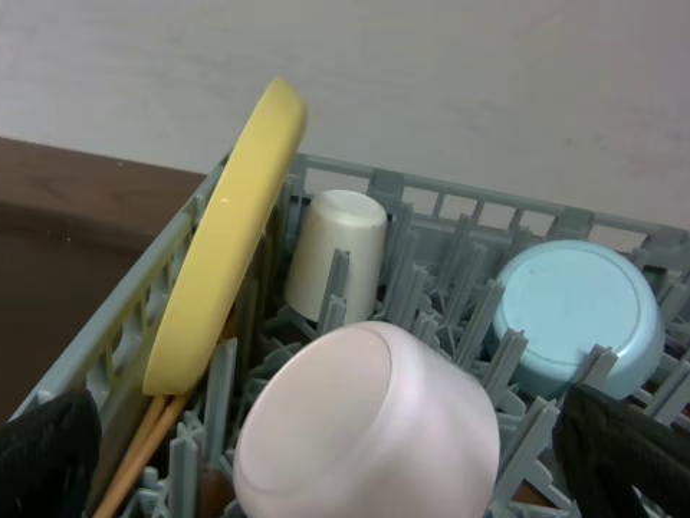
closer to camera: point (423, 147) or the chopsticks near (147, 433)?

chopsticks near (147, 433)

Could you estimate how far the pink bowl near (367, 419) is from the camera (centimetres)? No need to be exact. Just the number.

17

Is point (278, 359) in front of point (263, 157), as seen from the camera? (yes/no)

no

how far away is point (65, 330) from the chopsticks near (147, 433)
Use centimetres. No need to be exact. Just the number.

13

